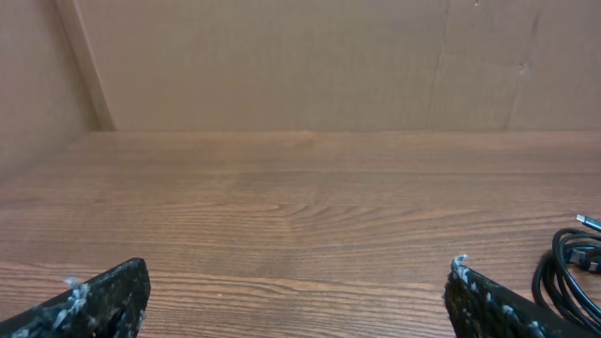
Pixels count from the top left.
is the camera less than 0.4 metres away from the brown cardboard wall at (283,66)
Write 1 for yes and 0 for no.
Answer:
0
Which is the far one, the point at (285,311) or the point at (356,217)?
Answer:
The point at (356,217).
Which object has the greater depth, the point at (565,109) or the point at (152,239)?
Answer:
The point at (565,109).
